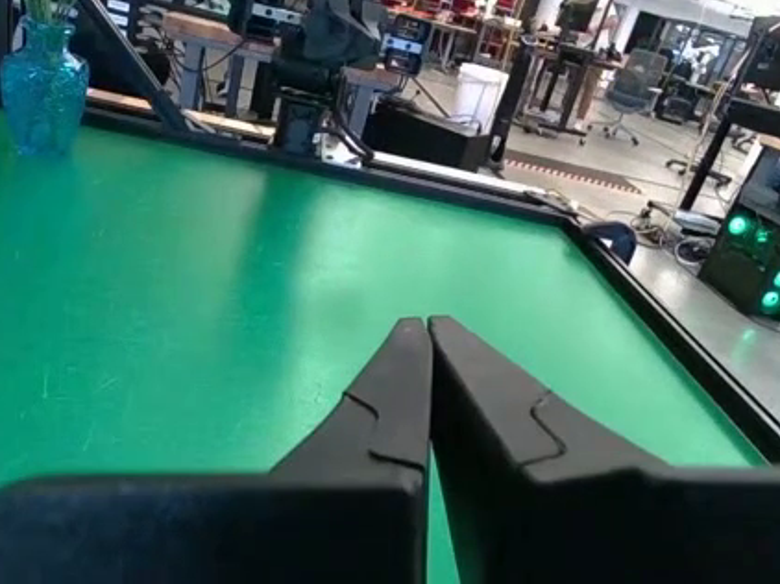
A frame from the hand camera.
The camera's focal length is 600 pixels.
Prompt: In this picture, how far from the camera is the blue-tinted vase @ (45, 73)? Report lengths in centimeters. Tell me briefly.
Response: The blue-tinted vase @ (45, 73) sits 55.9 cm from the camera.

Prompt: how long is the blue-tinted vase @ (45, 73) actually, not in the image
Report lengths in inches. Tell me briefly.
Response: Judging from the image, the blue-tinted vase @ (45, 73) is about 4.9 in long.

